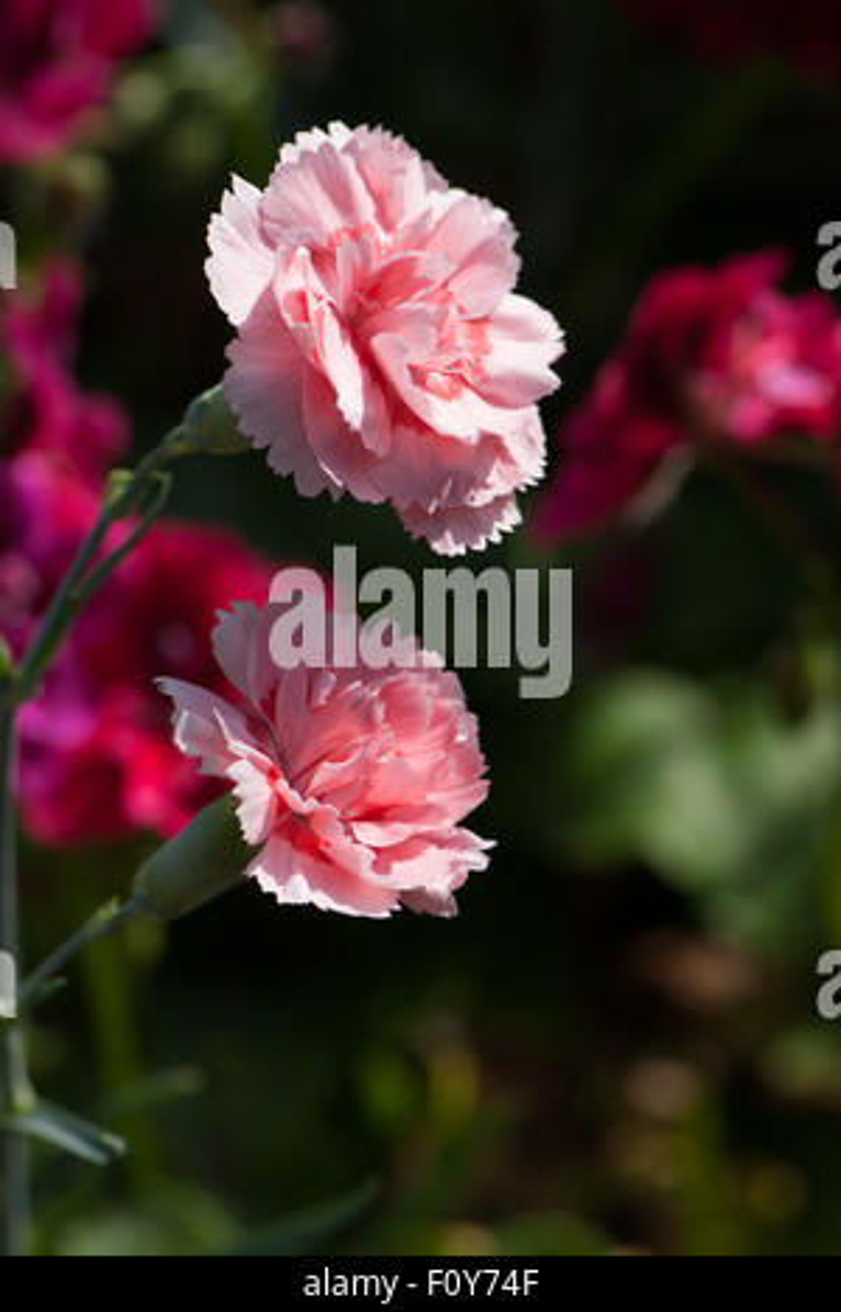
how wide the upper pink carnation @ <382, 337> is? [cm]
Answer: about 5.0 cm
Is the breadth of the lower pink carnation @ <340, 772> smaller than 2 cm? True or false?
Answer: false
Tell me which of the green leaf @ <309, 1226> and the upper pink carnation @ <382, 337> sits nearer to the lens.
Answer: the upper pink carnation
